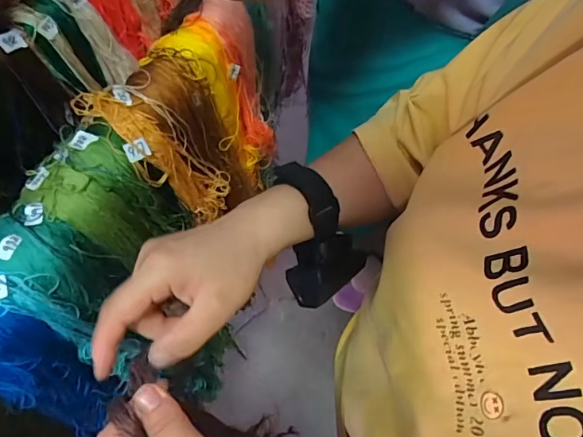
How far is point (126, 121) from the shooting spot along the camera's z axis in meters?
0.459

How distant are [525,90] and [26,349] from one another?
0.435 metres

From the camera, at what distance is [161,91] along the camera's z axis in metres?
0.490

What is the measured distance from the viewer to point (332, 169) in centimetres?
35.3

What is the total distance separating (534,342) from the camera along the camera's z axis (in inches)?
8.16

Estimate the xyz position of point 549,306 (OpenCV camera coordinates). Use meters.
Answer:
(0.114, 0.039, 0.197)

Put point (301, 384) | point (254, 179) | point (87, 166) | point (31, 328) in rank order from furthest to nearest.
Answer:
point (301, 384) → point (254, 179) → point (87, 166) → point (31, 328)

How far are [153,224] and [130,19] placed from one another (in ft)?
1.051

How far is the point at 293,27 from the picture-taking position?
2.272 ft

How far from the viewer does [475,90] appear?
28.5cm

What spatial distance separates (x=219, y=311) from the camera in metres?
0.271

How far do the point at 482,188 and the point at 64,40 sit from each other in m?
0.525

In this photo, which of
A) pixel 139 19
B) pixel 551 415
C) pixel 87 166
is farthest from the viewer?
pixel 139 19

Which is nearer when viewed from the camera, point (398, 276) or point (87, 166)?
point (398, 276)

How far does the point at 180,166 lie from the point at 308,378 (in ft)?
3.264

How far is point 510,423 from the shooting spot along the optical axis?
0.209m

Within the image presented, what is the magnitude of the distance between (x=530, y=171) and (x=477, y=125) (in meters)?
0.044

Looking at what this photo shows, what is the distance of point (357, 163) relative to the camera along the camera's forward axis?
352 mm

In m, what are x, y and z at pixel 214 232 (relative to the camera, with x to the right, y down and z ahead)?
(-0.051, 0.009, 0.293)

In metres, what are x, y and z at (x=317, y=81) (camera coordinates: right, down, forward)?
(0.041, -0.217, 0.703)

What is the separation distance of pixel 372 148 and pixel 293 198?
0.076 meters

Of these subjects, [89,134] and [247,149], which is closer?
[89,134]
